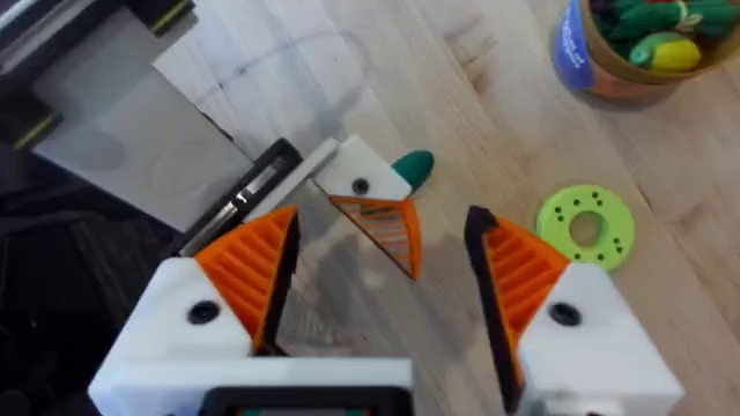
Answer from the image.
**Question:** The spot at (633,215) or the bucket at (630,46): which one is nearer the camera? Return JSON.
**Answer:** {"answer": "bucket at (630,46)"}

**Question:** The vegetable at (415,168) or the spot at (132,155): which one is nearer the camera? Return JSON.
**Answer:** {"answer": "spot at (132,155)"}

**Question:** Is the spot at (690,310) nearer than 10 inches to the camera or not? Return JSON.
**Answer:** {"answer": false}

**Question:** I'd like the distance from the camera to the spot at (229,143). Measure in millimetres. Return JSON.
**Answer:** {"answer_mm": 224}

